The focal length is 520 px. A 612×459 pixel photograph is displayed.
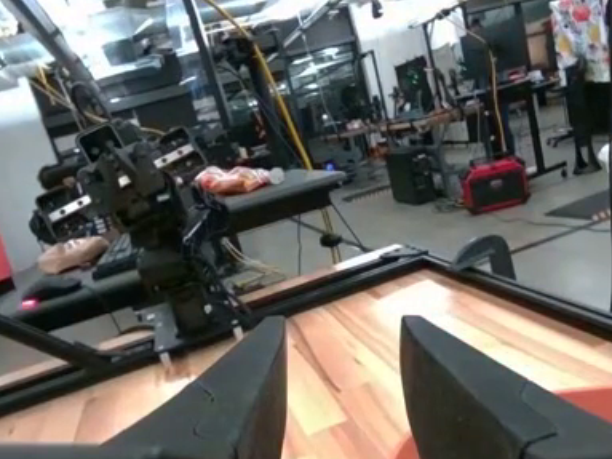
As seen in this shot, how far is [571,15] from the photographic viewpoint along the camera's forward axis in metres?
4.02

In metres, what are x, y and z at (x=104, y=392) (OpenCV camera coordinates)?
(-0.259, 0.210, 0.656)

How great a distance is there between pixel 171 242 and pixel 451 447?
0.66 m

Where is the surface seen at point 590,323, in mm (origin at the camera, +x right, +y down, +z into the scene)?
(292, 97, 527)

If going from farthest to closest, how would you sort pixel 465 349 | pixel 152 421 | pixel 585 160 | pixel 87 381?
pixel 585 160 > pixel 87 381 > pixel 465 349 > pixel 152 421

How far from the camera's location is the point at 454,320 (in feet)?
1.99

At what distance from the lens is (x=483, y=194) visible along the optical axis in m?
3.92

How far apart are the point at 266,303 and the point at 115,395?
25.3 cm

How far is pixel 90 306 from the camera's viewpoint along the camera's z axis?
3.091 feet

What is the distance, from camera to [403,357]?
0.341 feet

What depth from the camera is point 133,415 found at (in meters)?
0.57

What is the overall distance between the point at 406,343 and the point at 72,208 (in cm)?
53.2

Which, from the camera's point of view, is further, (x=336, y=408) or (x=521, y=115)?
(x=521, y=115)

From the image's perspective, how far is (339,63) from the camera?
5.21m

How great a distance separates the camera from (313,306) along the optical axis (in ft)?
2.52

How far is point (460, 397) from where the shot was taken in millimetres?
74

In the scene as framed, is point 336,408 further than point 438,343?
Yes

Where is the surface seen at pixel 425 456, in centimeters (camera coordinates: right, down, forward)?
(2.1, 3.9, 8.8)

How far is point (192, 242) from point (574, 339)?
47.9cm

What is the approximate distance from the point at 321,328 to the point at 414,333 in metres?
0.60

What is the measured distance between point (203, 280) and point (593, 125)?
4.57 metres

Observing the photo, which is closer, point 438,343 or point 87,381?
point 438,343

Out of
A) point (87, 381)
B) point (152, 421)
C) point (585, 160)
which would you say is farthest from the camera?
point (585, 160)
